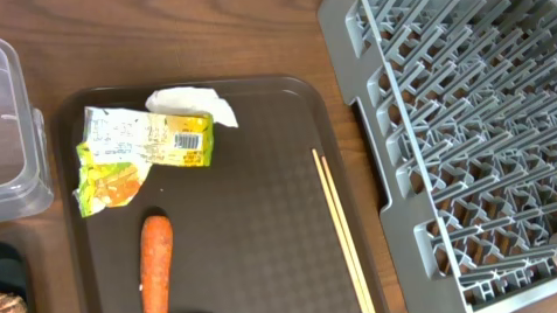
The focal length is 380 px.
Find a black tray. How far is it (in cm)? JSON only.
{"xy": [263, 296], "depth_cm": 41.2}
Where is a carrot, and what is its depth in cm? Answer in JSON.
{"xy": [157, 237], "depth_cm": 36.7}
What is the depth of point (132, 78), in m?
0.43
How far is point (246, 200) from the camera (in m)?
0.43
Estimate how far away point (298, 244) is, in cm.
44.2
